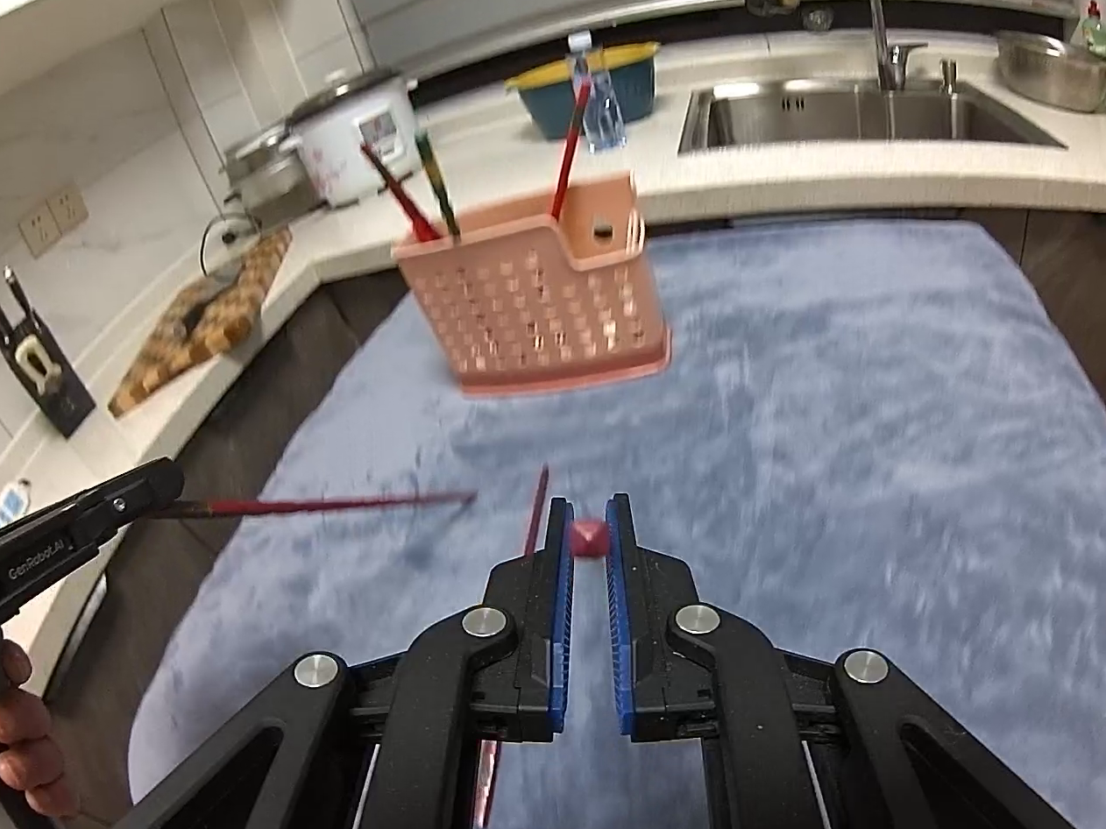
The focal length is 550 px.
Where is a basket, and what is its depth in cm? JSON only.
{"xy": [536, 304], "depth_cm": 39.0}
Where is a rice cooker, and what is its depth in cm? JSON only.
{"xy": [357, 110], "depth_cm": 81.0}
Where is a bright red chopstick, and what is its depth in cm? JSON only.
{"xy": [570, 150], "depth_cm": 36.6}
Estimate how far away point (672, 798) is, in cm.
18.9
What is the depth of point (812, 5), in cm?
85.6
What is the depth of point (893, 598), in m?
0.228
